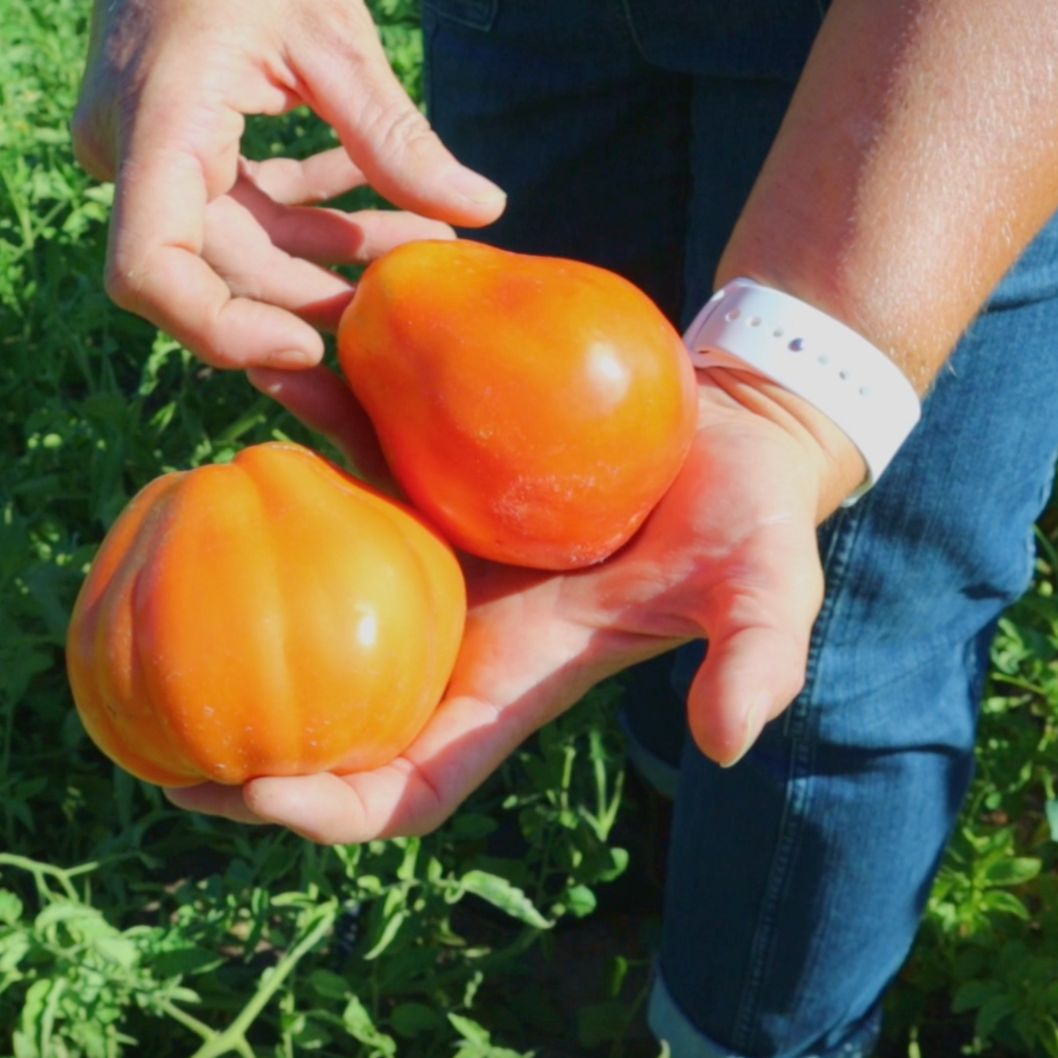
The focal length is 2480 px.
Prompt: Quick one: depth of the white watch strap?
Response: Around 22.8 in.

Prompt: If I'm looking through this camera, how far away is the tomato located at (x=263, y=624)?
Response: The camera is 22.0 in from the tomato located at (x=263, y=624).

Prompt: Quick check: how far is the tomato located at (x=263, y=624) from the spot at (x=867, y=528)?
Response: 6.7 in

Prompt: Tell me how far into the scene the spot at (x=867, y=528) sits, measured from the camera.
Response: 25.0 in, roughly.

